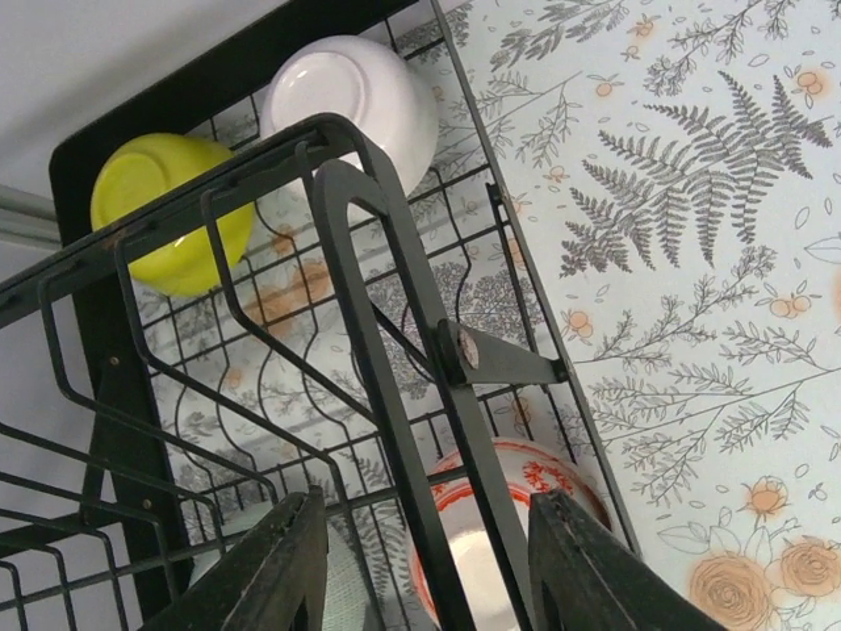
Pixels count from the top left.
**Question:** For a narrow frame that holds only half the photo, left or right, which half should go in so the part of the yellow-green bowl at 159,161 is excluded?
**Answer:** right

**Question:** A person stands in front of the camera, facing it. Which of their hands, right or left, is nearer to the yellow-green bowl at 159,161?
**Answer:** right

